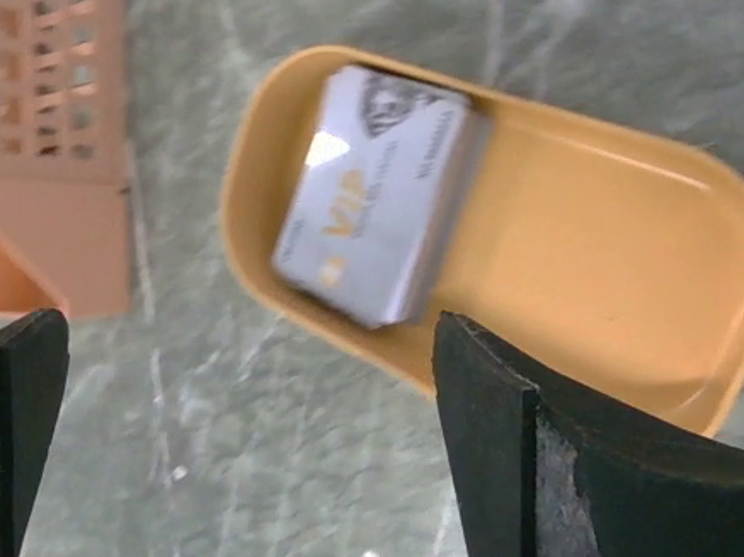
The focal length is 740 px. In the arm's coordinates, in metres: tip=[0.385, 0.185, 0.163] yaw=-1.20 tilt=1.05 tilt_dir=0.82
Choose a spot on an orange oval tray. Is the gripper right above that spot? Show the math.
Orange oval tray: at (612, 259)
Going straight down, the gripper lands at: (516, 300)
Gap right in the image ~ 0.034 m
Gap up in the image ~ 0.015 m
Image right, in the arm's axes = (cos(yaw), sin(yaw)) = (cos(-1.20), sin(-1.20)) = (0.362, -0.932)
Image up, in the arm's axes = (-sin(yaw), cos(yaw)) = (0.932, 0.362)
Move = gap right * image right + gap up * image up = 0.034 * (0.362, -0.932) + 0.015 * (0.932, 0.362) = (0.026, -0.026) m
Target = tip + move = (0.385, 0.185) + (0.026, -0.026) = (0.411, 0.159) m
Length of the move = sqrt(0.026**2 + (-0.026)**2) = 0.037 m
Lined up (within 0.02 m)? 0.037 >= 0.02, so no
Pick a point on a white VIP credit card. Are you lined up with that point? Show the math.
White VIP credit card: at (400, 133)
Going straight down, the gripper lands at: (516, 300)
Gap right in the image ~ -0.031 m
Gap up in the image ~ 0.060 m
Image right, in the arm's axes = (cos(yaw), sin(yaw)) = (cos(-1.20), sin(-1.20)) = (0.362, -0.932)
Image up, in the arm's axes = (-sin(yaw), cos(yaw)) = (0.932, 0.362)
Move = gap right * image right + gap up * image up = -0.031 * (0.362, -0.932) + 0.060 * (0.932, 0.362) = (0.045, 0.051) m
Target = tip + move = (0.385, 0.185) + (0.045, 0.051) = (0.430, 0.236) m
Length of the move = sqrt(0.045**2 + 0.051**2) = 0.068 m
Lined up (within 0.02 m)? 0.068 >= 0.02, so no
